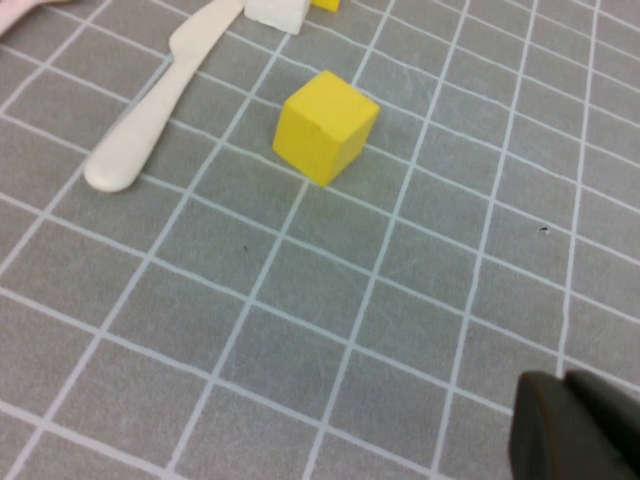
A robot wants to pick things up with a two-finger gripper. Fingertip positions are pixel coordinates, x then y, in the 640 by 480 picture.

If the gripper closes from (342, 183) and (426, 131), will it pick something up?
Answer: No

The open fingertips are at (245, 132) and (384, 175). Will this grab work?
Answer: Yes

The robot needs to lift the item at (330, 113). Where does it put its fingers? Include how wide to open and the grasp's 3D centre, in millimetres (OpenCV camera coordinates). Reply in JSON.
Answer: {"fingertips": [[277, 110], [365, 175]], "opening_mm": 58, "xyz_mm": [2, -58, 316]}

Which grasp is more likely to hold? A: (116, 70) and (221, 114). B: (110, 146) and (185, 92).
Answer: A

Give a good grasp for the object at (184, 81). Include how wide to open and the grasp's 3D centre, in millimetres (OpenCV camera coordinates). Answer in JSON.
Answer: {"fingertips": [[101, 114], [184, 143]], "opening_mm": 42, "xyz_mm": [-86, -61, 301]}

